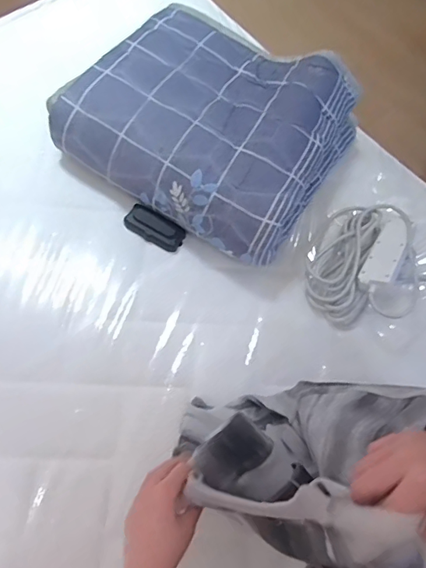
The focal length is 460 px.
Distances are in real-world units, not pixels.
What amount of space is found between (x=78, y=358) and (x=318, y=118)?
1.878 feet

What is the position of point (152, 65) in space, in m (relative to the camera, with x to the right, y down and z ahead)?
(-0.109, -0.397, 0.828)

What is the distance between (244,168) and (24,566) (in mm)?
659

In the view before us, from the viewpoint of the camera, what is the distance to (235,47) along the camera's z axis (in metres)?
0.891

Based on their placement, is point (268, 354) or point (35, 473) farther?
point (268, 354)

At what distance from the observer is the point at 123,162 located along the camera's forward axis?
786mm

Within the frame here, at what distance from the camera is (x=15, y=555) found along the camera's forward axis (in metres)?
0.627

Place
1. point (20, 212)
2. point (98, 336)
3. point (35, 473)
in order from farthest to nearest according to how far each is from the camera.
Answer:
point (20, 212) > point (98, 336) > point (35, 473)

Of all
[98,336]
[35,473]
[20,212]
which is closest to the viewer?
[35,473]

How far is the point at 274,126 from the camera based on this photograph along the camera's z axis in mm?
760

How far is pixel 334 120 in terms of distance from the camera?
32.52 inches

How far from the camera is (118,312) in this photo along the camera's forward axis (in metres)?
0.768

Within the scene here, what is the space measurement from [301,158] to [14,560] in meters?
0.732

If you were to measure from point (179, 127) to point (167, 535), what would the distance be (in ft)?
1.978

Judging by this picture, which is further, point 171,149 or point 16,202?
point 16,202

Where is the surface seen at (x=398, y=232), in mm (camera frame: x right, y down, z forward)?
(336, -92, 828)

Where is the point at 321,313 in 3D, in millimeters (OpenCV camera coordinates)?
(189, 51, 797)

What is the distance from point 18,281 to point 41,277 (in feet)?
0.120

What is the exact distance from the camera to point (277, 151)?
74.3cm

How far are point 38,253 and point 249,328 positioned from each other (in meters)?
0.386

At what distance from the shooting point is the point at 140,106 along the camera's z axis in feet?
2.582

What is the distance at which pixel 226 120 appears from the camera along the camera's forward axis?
0.778 metres
